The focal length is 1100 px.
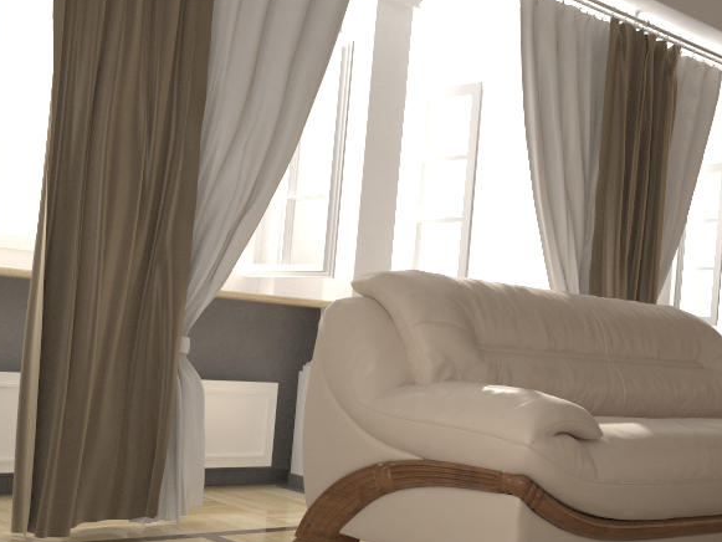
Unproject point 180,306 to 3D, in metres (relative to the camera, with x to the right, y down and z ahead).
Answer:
(-0.57, 0.11, 3.58)

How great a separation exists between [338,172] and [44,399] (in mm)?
1470

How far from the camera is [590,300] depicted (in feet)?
13.2

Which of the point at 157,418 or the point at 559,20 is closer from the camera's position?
the point at 157,418

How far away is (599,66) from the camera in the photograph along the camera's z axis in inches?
197

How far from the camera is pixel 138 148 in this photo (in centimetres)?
349

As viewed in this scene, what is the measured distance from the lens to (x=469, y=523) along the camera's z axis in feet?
9.35

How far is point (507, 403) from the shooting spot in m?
2.84

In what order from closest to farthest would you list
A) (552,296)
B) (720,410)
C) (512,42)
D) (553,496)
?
(553,496)
(552,296)
(720,410)
(512,42)

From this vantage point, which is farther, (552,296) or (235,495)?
(235,495)

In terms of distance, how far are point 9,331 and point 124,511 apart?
0.90m

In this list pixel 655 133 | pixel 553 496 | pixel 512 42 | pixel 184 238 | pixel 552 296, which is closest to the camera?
pixel 553 496

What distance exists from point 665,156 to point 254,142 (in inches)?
89.3

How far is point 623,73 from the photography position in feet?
16.3

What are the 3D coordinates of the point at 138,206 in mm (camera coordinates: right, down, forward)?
(-682, -195, 3493)

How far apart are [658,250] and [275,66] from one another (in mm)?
2191

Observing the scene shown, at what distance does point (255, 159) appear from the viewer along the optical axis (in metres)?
3.83

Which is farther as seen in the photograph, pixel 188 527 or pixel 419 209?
pixel 419 209

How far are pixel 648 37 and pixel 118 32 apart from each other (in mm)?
2664

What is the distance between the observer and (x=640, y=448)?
119 inches

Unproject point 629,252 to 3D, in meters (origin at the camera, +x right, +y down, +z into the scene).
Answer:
(1.27, -0.09, 5.13)

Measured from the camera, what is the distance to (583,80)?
4.95m

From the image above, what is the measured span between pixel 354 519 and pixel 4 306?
1.61m
